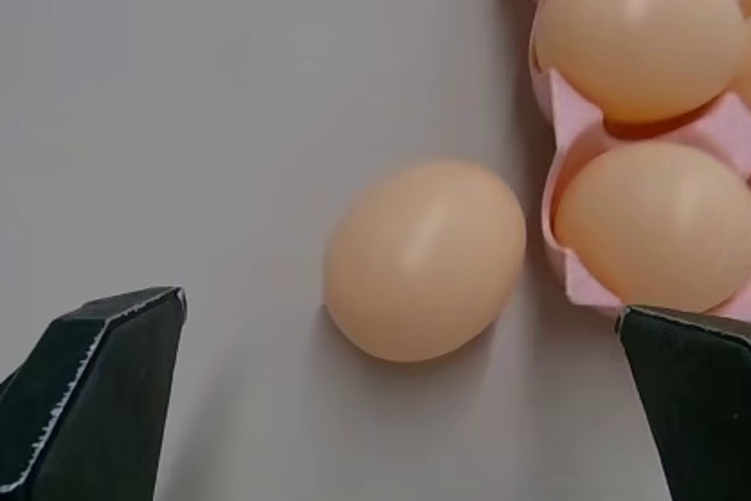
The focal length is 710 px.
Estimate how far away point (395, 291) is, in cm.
13.5
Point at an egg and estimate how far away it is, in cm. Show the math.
Pixel: (427, 249)
Edge pixels: (348, 337), (502, 183)
Size in the image = √((502 - 348)² + (337 - 183)²) = 218 px
Actual size ≈ 4.5 cm
Depth = focal length × actual size / size in the image = 710 × 4.5 / 218 = 14.7 cm
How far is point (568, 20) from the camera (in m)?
0.165
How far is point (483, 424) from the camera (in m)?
0.153
